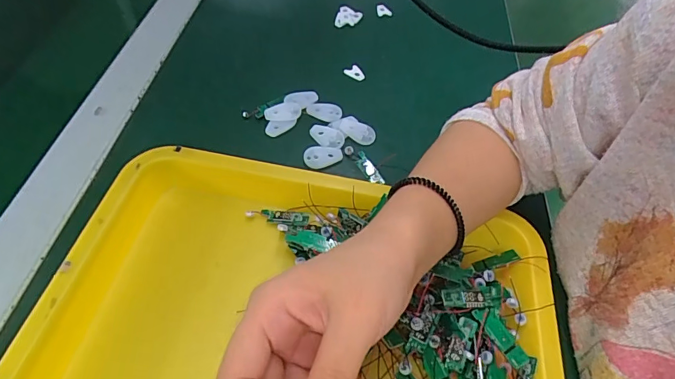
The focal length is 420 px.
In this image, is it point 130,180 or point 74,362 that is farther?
point 130,180

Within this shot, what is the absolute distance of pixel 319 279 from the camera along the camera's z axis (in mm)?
190

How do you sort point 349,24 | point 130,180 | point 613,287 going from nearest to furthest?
point 613,287 < point 130,180 < point 349,24

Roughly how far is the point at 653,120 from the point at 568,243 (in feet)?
0.38

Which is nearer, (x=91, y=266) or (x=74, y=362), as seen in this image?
(x=74, y=362)

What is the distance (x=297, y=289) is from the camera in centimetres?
18.7

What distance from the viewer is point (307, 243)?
0.31 meters

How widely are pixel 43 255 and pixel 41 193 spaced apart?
6.3 centimetres

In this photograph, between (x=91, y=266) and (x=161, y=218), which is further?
(x=161, y=218)

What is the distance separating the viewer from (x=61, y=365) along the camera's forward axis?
260mm

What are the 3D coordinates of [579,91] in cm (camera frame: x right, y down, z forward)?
(15.0, -6.1, 26.2)

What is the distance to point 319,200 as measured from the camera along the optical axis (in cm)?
34.3

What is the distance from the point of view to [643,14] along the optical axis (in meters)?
0.23

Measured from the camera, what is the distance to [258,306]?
0.19 m

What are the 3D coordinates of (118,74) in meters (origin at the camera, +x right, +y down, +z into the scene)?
(-0.227, -0.120, 0.439)

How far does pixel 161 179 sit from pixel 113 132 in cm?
9.5

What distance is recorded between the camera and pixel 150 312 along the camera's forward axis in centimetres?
29.3

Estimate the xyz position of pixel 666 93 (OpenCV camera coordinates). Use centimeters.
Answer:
(16.4, -4.8, 21.1)

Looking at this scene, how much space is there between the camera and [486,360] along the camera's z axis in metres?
0.28

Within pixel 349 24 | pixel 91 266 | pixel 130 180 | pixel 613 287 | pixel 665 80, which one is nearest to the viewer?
pixel 665 80

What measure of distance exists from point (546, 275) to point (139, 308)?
11.26 inches

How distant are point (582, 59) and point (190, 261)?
0.30m

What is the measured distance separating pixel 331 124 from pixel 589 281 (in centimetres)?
25.4
